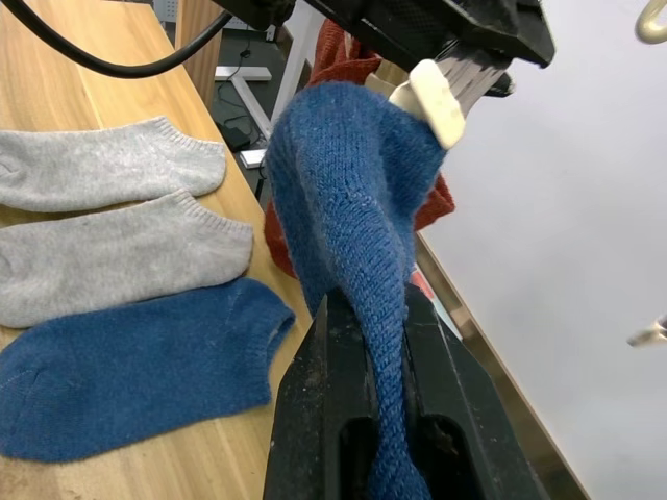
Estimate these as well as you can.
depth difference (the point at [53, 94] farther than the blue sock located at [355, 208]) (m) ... 0.279
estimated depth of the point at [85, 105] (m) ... 0.367
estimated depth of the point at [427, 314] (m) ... 0.077
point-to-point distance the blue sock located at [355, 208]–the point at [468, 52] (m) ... 0.069
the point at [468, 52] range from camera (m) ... 0.118
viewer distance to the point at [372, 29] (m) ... 0.125
